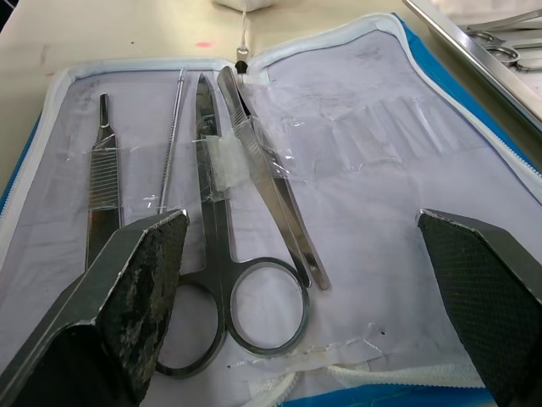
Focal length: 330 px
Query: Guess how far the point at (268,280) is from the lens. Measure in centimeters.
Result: 9.6 centimeters
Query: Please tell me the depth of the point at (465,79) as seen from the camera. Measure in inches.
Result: 6.1 inches
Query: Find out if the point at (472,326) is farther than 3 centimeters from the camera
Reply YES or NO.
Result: YES
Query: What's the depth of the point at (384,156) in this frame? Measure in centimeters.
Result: 12.2 centimeters
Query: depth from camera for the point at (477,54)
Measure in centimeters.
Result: 16.1 centimeters
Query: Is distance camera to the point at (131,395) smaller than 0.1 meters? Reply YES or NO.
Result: YES
